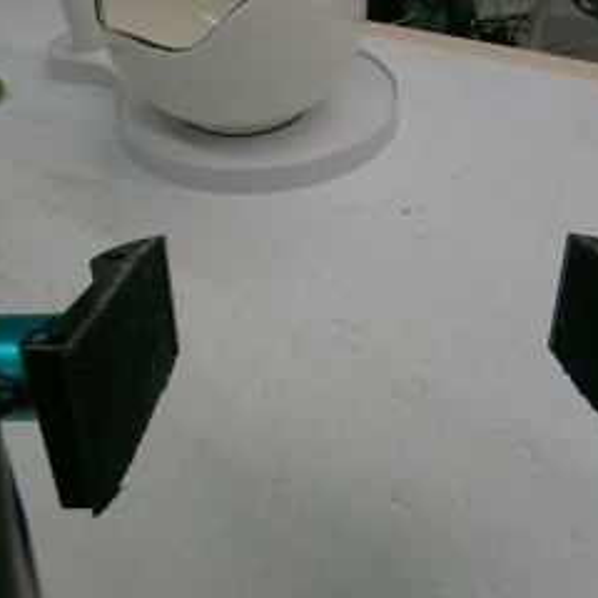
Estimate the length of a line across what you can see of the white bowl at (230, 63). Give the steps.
True size ≈ 11.2 cm
Opposite edges: (115, 67), (347, 67)
Size in the image = 347 - 115 = 232 px
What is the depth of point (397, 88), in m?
0.323
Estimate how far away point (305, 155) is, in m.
0.276
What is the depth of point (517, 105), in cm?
33.2
